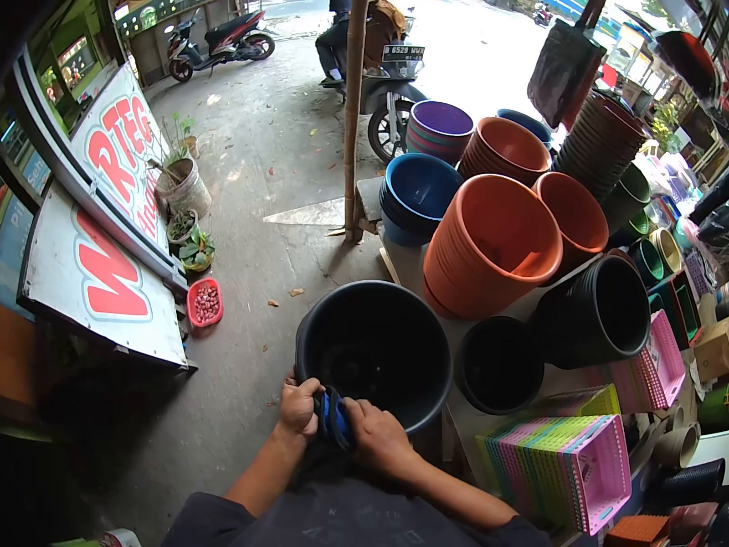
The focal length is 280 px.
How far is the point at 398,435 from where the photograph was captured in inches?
15.29

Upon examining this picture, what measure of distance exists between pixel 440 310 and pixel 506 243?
285mm

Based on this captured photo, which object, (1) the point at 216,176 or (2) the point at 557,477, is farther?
(1) the point at 216,176

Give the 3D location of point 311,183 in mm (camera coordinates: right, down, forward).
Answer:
(-376, -623, 1859)

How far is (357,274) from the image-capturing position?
157.8cm

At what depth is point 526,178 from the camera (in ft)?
2.438

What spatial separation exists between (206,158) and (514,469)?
2693mm

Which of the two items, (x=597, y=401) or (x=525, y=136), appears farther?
(x=525, y=136)

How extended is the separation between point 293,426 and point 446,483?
9.64 inches

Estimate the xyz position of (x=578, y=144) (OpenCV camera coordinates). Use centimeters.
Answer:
(72.4, -45.5, 68.3)

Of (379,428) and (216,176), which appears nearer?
(379,428)

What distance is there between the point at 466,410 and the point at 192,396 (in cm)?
136.9

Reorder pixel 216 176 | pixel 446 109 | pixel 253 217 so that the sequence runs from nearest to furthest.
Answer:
1. pixel 446 109
2. pixel 253 217
3. pixel 216 176

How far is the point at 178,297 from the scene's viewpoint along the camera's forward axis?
1.384m

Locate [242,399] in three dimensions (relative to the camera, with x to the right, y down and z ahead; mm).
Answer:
(-635, 637, 1243)

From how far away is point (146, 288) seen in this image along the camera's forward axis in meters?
1.045

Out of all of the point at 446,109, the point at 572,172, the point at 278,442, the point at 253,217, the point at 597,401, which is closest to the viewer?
the point at 278,442

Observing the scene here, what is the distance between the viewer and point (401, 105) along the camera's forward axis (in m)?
1.544

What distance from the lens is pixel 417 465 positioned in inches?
13.49

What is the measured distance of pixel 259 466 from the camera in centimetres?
33.6

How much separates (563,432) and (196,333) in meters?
1.703

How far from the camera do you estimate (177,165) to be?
153.0 cm

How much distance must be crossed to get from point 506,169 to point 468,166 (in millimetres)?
156
